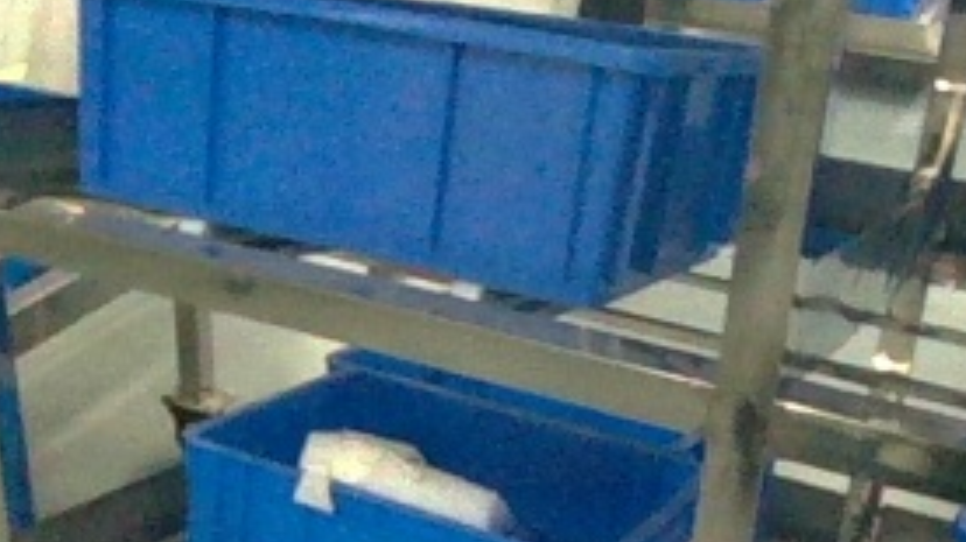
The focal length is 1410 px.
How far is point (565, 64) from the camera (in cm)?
89.6
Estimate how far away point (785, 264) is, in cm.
81.2
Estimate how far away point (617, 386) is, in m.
0.889
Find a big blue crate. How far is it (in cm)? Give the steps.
Location: (551, 159)
Opposite edges: (382, 255), (413, 2)
Apparent size = √((413 - 382)² + (255 - 2)²) = 255 px
Actual size ≈ 17.4 cm
Distance = focal length × actual size / apparent size = 1410 × 17.4 / 255 = 96.2 cm
